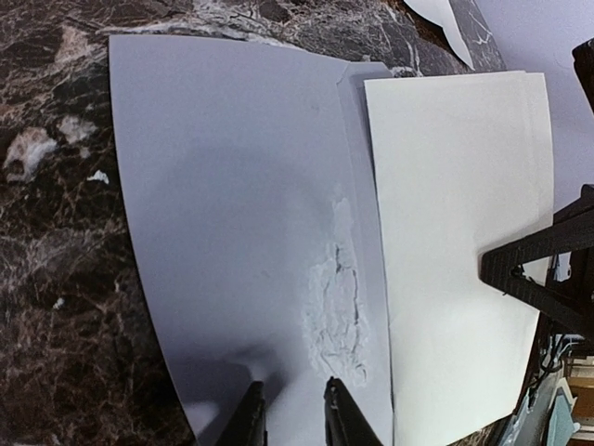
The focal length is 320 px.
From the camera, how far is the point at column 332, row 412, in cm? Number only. 7.8
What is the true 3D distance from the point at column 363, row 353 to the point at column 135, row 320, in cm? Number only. 9.3
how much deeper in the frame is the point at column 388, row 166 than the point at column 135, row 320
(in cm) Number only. 6.1
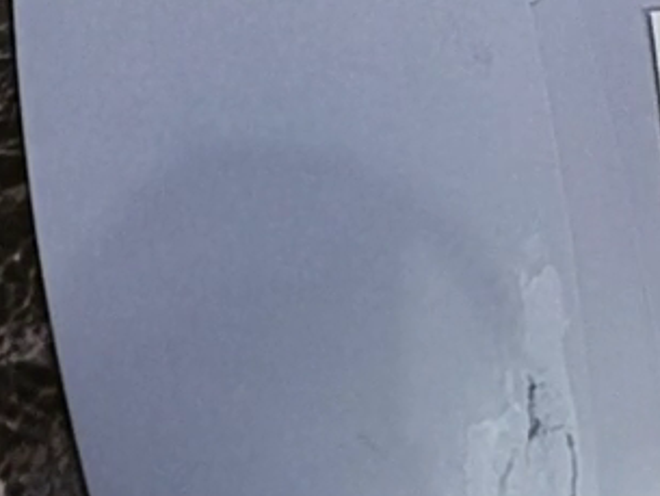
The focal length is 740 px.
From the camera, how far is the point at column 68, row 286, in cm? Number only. 8.5
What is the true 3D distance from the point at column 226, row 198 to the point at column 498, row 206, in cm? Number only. 4.8
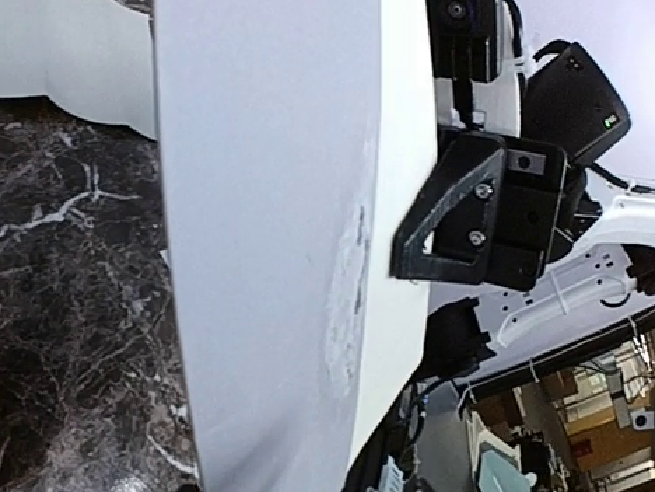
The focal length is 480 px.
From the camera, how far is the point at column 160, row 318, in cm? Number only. 33.1
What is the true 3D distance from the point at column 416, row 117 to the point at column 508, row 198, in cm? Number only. 9.1
